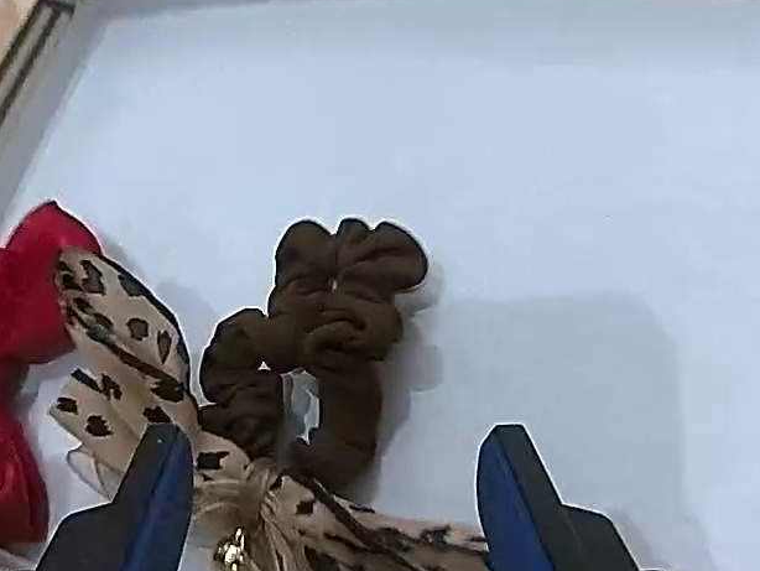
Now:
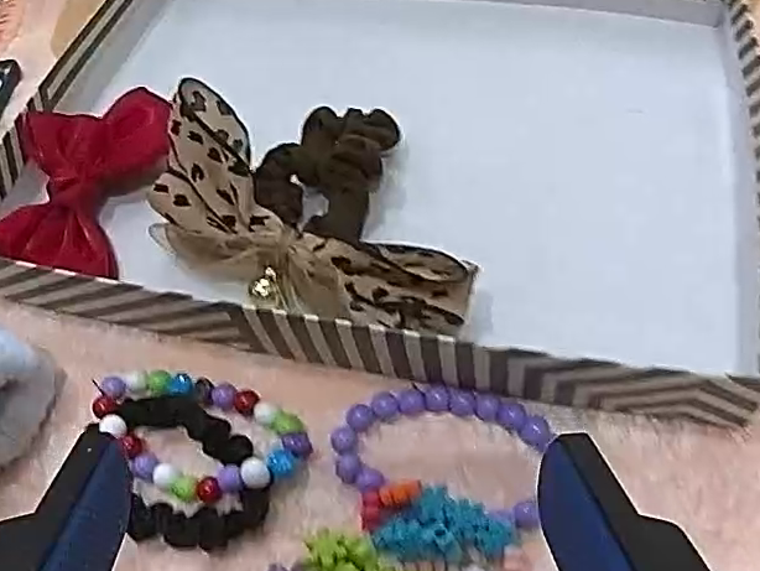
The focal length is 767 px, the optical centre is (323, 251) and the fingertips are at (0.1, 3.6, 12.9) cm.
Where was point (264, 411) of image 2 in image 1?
out of view
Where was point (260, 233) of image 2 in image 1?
[216, 480]
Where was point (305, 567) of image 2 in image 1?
out of view
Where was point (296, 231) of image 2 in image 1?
[271, 471]
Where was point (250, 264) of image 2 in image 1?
[213, 523]
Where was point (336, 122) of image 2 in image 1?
[324, 249]
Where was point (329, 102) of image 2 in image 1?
[315, 211]
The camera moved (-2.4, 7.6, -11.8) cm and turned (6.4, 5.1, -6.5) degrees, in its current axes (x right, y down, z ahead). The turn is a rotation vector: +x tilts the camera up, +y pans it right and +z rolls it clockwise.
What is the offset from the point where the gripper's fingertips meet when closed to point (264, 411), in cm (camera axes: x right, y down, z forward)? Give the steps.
Match in image 1: out of view, so can't triangulate
Depth by eye ≈ 26.0 cm
Right of the camera = (x − centre x) × depth ÷ focal length = (264 − 323) × 26.0 ÷ 767 = -2.0 cm
Down from the camera = (y − centre y) × depth ÷ focal length = (411 − 251) × 26.0 ÷ 767 = 5.4 cm
Offset = (right, down, depth) − fingertips = (-2.0, 5.4, 26.0) − (0.1, 3.6, 12.9) = (-2.1, 1.8, 13.1) cm
Between the fingers? no
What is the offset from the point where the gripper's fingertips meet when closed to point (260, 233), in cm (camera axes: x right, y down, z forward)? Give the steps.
Match in image 1: (216, 480)
Lens distortion: small
Corrected for the turn = (216, 480) rotated by (-6.4, -5.1, 6.5) degrees = (108, 563)
Shift in y = 563 − 233 = 330 px
Pixels from centre = 563 − 251 = 312 px
Depth = (focal length × move down − pixels from centre × move ahead) ÷ shift = (767 × 7.6 − 312 × (-11.8)) ÷ 330 = (5829.2 − (-3681.6)) ÷ 330 = 9510.8 ÷ 330 = 28.8 cm
Right of the camera = (x − centre x) × depth ÷ focal length = (260 − 323) × 28.8 ÷ 767 = -2.4 cm
Down from the camera = (y − centre y) × depth ÷ focal length = (233 − 251) × 28.8 ÷ 767 = -0.7 cm
Offset = (right, down, depth) − fingertips = (-2.4, -0.7, 28.8) − (0.1, 3.6, 12.9) = (-2.5, -4.3, 15.9) cm
Between the fingers? no
